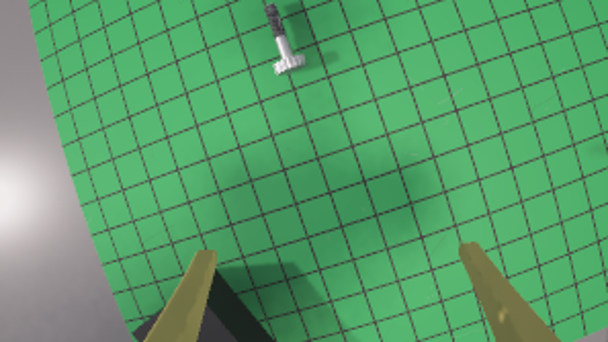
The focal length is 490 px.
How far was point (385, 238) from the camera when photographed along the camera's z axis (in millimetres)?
292

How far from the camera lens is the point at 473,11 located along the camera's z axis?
0.890ft

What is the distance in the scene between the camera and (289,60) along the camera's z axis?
271mm

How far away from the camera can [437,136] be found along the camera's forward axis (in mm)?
282

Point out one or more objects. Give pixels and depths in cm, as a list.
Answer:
- bolt [283, 44]: 27.6 cm

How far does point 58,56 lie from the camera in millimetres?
313

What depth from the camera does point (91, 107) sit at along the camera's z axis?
312mm

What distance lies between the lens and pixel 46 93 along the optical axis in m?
0.320
